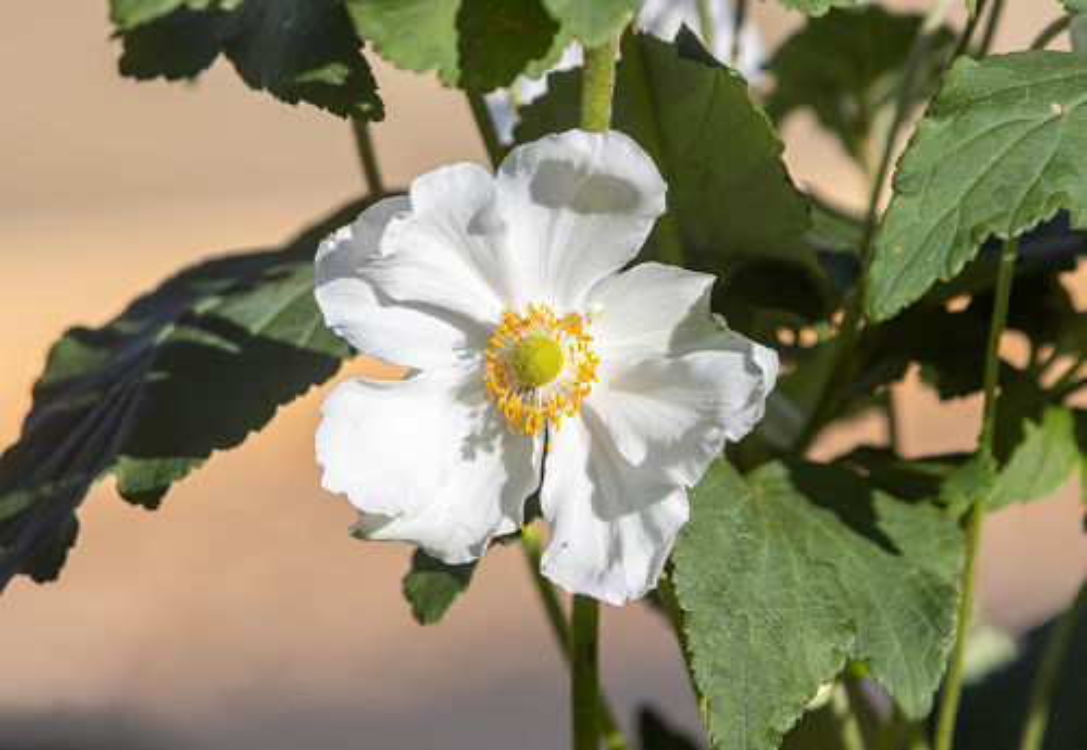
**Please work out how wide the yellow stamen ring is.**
1.7 centimeters

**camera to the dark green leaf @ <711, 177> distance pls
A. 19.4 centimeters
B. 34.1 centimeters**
B

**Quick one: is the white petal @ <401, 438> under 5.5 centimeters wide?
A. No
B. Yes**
B

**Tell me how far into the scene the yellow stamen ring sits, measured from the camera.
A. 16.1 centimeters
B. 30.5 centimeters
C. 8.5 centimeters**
B

